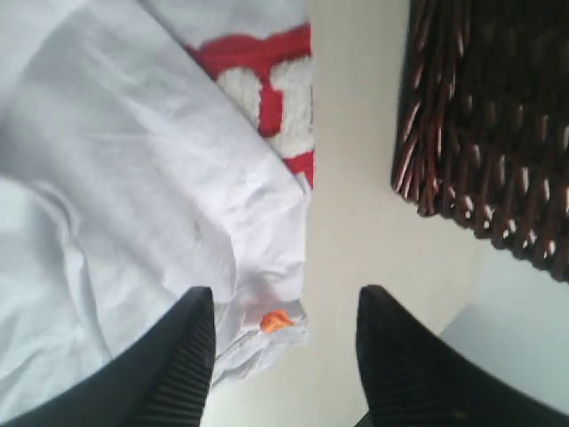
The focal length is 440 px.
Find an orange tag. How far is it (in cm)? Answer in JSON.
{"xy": [276, 320], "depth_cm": 27.2}
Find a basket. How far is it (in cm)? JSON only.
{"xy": [481, 162], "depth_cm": 28.4}
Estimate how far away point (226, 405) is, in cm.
35.0
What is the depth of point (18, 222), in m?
0.147
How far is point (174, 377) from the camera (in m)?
0.081
